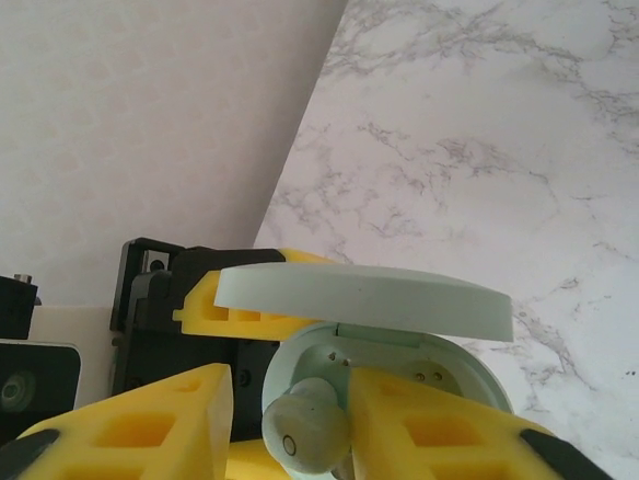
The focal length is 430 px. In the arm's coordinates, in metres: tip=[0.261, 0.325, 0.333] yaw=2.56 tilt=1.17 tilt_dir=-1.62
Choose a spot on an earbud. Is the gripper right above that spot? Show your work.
Earbud: pixel (304, 424)
Going straight down, the gripper lands at: (294, 384)
Error right in the picture ≈ 0.008 m
Error up in the picture ≈ -0.008 m
Picture right, in the arm's axes = (cos(yaw), sin(yaw)) = (cos(2.56), sin(2.56)) = (-0.836, 0.549)
Picture up, in the arm's axes = (-sin(yaw), cos(yaw)) = (-0.549, -0.836)
Move = error right × picture right + error up × picture up = 0.008 × (-0.836, 0.549) + (-0.008) × (-0.549, -0.836) = (-0.002, 0.011) m
Goal = tip + move = (0.261, 0.325) + (-0.002, 0.011) = (0.259, 0.336) m
Distance to move = √((-0.002)² + 0.011²) = 0.011 m
Lined up (within 0.02 m)? 0.011 < 0.02, so yes
